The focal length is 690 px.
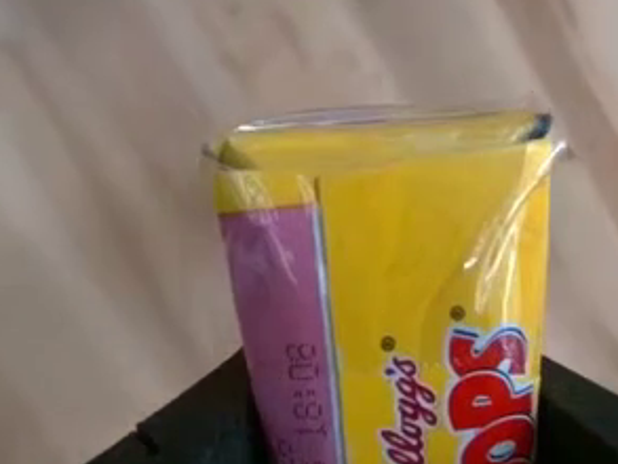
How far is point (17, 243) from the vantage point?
0.24 metres

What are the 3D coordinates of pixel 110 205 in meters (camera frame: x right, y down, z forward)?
(-0.068, -0.009, 0.239)

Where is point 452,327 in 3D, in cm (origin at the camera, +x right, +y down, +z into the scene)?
(1.6, 1.1, 7.6)

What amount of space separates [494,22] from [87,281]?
168mm

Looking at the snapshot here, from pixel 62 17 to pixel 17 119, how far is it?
0.121 feet

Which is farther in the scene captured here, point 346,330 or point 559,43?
point 559,43

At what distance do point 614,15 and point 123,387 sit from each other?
0.22m

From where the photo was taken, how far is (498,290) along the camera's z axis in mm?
77

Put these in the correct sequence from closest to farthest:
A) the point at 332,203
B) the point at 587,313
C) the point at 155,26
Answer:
the point at 332,203 < the point at 155,26 < the point at 587,313

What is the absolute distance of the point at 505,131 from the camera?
0.08 metres

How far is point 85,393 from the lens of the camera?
248 mm

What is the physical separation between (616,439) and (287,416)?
0.04 m

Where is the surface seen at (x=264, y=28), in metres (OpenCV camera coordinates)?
(-0.015, -0.068, 0.233)

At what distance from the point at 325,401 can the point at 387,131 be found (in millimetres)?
31

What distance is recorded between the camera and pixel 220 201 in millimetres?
78

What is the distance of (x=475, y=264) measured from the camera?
76 millimetres

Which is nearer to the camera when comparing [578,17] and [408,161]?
[408,161]

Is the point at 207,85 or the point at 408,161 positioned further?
the point at 207,85

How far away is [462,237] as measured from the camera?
0.08 meters

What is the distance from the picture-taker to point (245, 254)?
0.08 metres

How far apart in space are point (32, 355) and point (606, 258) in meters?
0.21

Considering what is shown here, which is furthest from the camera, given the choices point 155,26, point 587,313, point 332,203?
point 587,313

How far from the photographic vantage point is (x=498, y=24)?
0.23 meters
